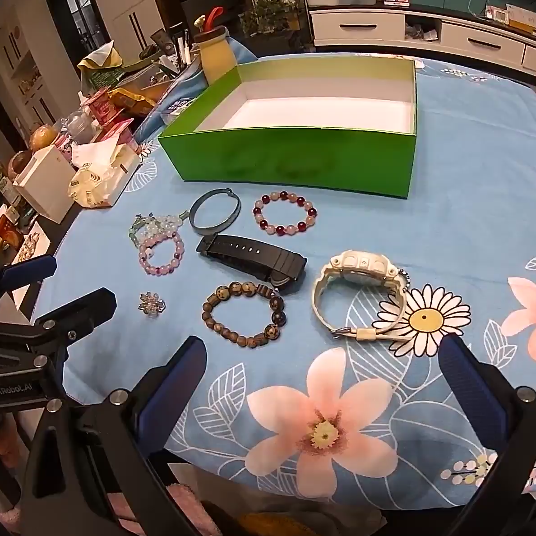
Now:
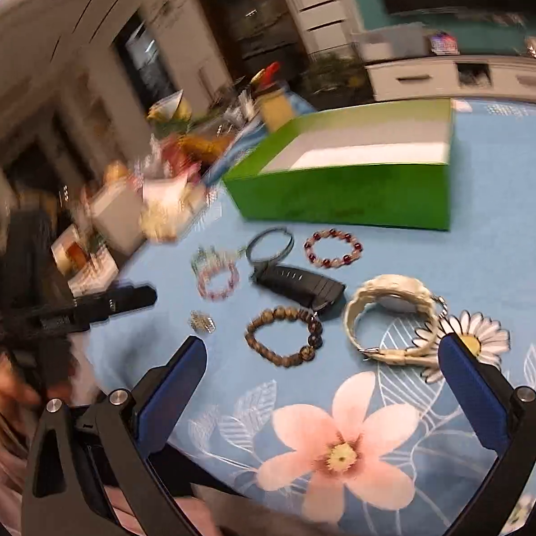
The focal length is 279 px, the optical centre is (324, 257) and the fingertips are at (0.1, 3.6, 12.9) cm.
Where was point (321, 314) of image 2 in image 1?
[281, 289]
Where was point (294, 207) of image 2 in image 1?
[240, 167]
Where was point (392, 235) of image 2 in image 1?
[347, 200]
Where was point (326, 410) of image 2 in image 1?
[301, 390]
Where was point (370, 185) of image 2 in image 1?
[325, 149]
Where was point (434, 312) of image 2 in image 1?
[401, 289]
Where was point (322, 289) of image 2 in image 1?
[283, 264]
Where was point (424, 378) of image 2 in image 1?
[393, 352]
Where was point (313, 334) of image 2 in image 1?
[277, 311]
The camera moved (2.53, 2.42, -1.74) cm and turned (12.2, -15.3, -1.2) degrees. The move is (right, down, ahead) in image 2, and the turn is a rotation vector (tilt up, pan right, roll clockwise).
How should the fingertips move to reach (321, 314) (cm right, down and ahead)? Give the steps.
Same point in image 1: (281, 289)
Lens distortion: small
Corrected for the turn = (281, 289) rotated by (-12.2, 15.3, 1.2) degrees = (355, 351)
Shift in y = 351 - 314 = 37 px
Pixels from centre = 351 - 257 = 94 px
Depth = (focal length · move down - pixels from centre · move ahead) / shift = (279 · 2.42 - 94 · (-1.74)) / 37 = (675.18 - (-163.56)) / 37 = 838.74 / 37 = 22.7 cm
Right of the camera = (x - centre x) · depth / focal length = (321 - 324) · 22.7 / 279 = -0.2 cm
Down from the camera = (y - centre y) · depth / focal length = (314 - 257) · 22.7 / 279 = 4.6 cm
From the fingertips = (right, down, depth) - fingertips = (-0.2, 4.6, 22.7) - (0.1, 3.6, 12.9) = (-0.3, 1.0, 9.8) cm
Would the fingertips close on that exact spot? no
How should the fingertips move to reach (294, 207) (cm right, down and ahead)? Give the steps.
Same point in image 1: (240, 167)
Lens distortion: too large to triangulate
Depth by eye ≈ 32.0 cm
Right of the camera = (x - centre x) · depth / focal length = (294 - 324) · 32.0 / 279 = -3.4 cm
Down from the camera = (y - centre y) · depth / focal length = (207 - 257) · 32.0 / 279 = -5.7 cm
From the fingertips = (right, down, depth) - fingertips = (-3.4, -5.7, 32.0) - (0.1, 3.6, 12.9) = (-3.5, -9.3, 19.1) cm
Would the fingertips close on that exact spot? no
